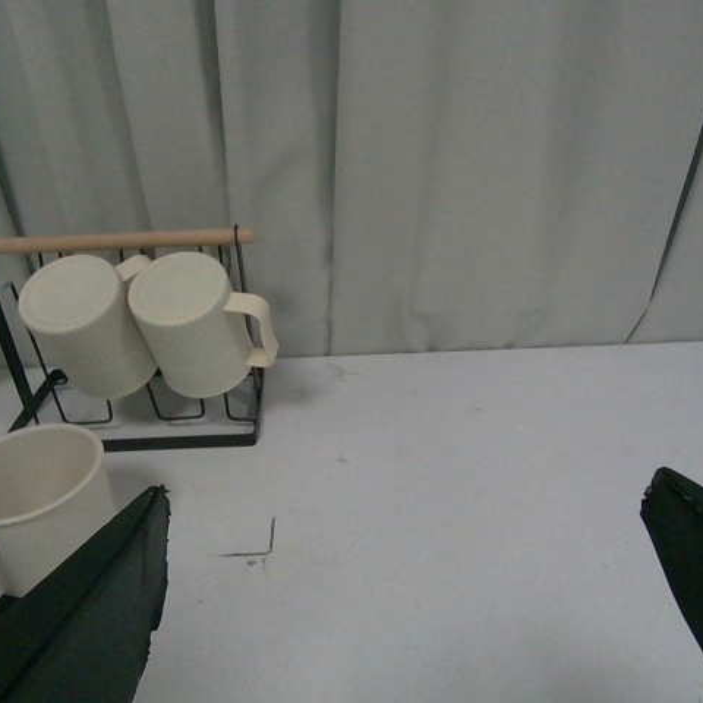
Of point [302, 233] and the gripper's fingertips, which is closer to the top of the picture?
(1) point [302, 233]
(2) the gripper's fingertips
(1) point [302, 233]
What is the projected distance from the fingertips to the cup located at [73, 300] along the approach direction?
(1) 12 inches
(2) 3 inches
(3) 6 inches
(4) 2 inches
(1) 12 inches
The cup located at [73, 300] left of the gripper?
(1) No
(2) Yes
(2) Yes
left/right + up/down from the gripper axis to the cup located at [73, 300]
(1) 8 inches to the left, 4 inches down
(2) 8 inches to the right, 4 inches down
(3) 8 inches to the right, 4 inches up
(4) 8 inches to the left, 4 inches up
(1) 8 inches to the left, 4 inches down
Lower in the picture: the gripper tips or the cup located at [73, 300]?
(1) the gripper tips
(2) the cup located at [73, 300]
(1) the gripper tips
